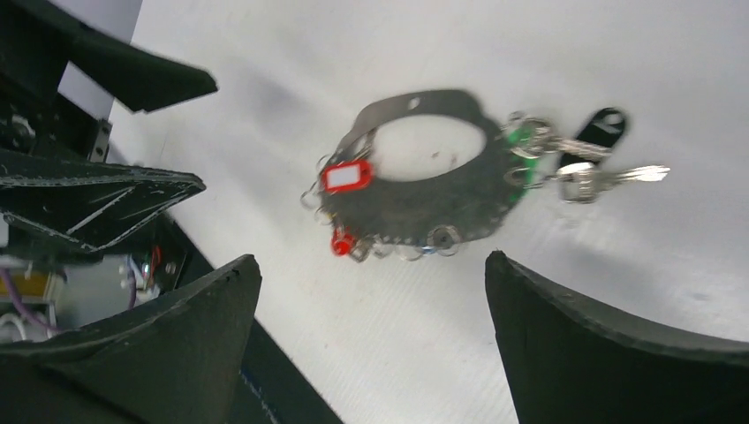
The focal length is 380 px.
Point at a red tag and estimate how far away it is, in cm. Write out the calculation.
Pixel: (347, 177)
Endpoints: (323, 180), (371, 172)
Apparent size = sqrt((371 - 323)^2 + (180 - 172)^2) = 49 px
True size: about 4.3 cm
Distance = focal length * true size / apparent size = 380 * 4.3 / 49 = 33.3 cm
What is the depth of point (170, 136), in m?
0.524
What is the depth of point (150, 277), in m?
0.521
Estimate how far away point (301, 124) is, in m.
0.376
